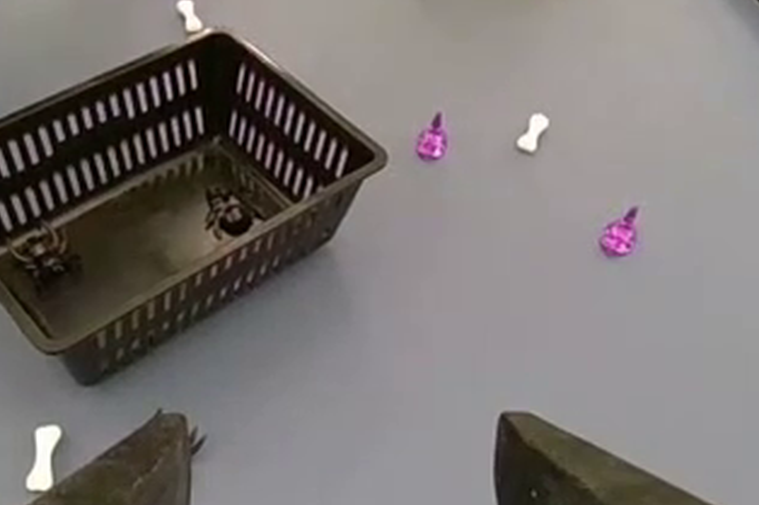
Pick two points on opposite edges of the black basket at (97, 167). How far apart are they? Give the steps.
True size ≈ 10.9 cm
Edge pixels: (95, 79), (229, 300)
Apparent size = √((229 − 95)² + (300 − 79)²) = 258 px
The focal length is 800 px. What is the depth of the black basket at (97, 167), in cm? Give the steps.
Depth = focal length × true size ÷ apparent size = 800 × 10.9 ÷ 258 = 33.8 cm
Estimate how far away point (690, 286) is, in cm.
34.9
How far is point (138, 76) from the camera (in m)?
0.337
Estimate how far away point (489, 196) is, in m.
0.377
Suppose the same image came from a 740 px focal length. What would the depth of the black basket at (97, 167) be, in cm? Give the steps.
Depth = focal length × true size ÷ apparent size = 740 × 10.9 ÷ 258 = 31.3 cm
